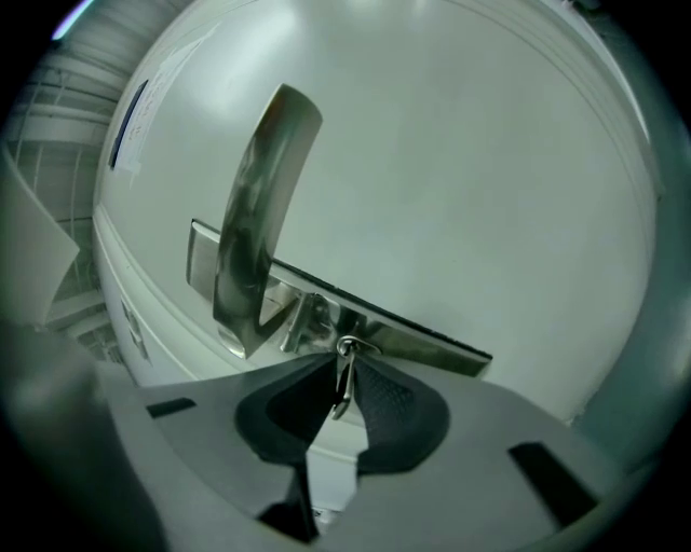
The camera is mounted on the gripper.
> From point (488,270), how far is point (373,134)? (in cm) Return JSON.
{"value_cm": 13.0}
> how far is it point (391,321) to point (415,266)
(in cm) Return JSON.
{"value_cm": 4.4}
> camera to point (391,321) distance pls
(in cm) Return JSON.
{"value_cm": 11.5}
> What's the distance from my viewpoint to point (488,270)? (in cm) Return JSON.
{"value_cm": 10.0}
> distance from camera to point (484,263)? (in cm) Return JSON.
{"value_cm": 10.0}
